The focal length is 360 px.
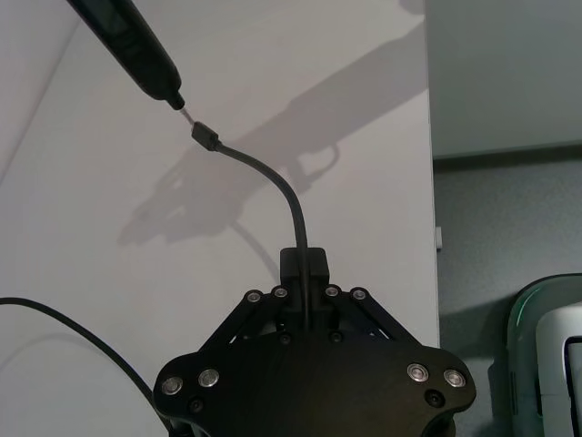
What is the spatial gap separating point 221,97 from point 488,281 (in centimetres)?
95.3

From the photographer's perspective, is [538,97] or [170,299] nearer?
[170,299]

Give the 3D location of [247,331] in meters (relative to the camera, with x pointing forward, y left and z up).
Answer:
(0.137, 0.016, -0.043)

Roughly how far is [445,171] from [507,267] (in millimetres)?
385

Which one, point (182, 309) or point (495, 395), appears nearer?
point (182, 309)

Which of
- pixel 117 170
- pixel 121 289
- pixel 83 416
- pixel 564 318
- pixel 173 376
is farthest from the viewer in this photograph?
pixel 564 318

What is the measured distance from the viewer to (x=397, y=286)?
8.78 inches

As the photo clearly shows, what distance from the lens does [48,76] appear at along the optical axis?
1.786ft

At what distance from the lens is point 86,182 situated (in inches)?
14.97

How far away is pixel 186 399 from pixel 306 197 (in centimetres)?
19.9

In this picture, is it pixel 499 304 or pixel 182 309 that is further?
pixel 499 304

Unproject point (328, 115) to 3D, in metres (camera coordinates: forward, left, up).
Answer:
(0.316, -0.034, 0.093)

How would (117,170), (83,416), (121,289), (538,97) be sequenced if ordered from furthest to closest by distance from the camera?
1. (538,97)
2. (117,170)
3. (121,289)
4. (83,416)

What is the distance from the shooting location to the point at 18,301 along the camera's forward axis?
1.013 feet

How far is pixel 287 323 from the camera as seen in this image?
0.146 metres

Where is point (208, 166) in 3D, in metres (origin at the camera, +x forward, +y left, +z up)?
(0.340, 0.077, 0.051)

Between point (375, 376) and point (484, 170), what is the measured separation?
50.71 inches

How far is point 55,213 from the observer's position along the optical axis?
0.366m

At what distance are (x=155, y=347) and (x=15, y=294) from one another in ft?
0.538

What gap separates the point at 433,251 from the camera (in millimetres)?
227

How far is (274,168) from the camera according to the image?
30.4cm

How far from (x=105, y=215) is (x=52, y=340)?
0.391 feet

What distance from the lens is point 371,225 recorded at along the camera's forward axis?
9.86 inches
